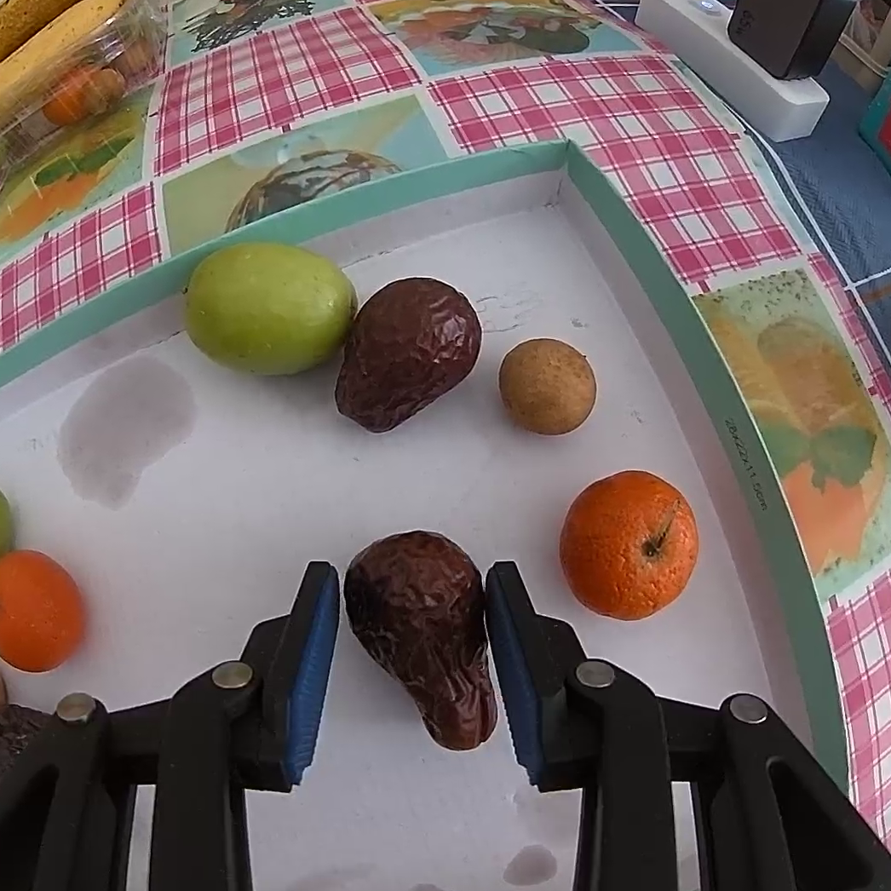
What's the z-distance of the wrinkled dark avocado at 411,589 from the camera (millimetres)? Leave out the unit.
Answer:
108
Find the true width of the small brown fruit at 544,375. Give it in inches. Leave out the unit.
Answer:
1.0
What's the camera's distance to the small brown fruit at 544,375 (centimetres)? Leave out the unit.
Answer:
12.9
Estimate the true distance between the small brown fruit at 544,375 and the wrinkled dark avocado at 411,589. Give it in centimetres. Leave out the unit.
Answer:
6.3
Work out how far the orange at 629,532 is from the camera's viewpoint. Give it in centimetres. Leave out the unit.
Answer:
11.0
